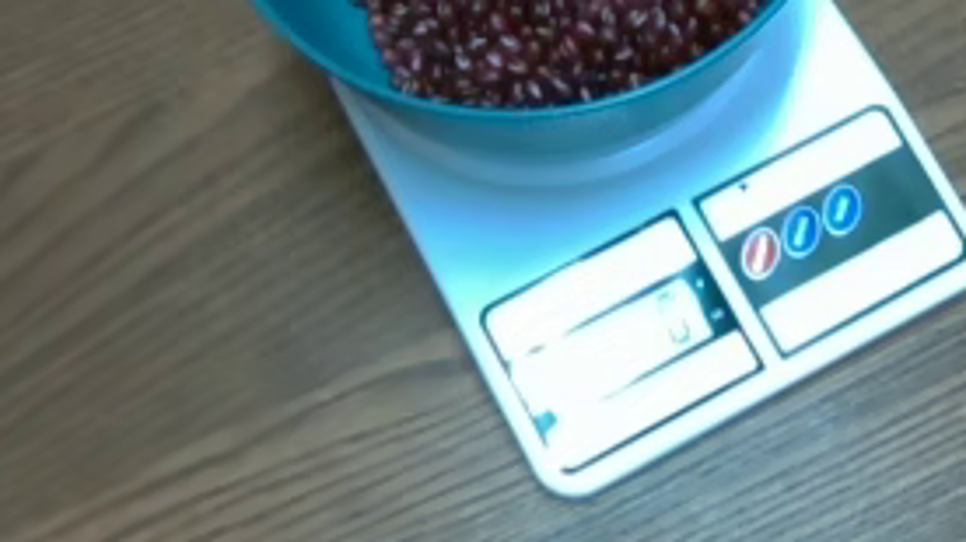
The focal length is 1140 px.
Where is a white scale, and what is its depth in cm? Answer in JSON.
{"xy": [670, 267], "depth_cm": 34.4}
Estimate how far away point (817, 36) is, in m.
0.361
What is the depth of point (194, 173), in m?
0.382
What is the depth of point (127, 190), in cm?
38.1
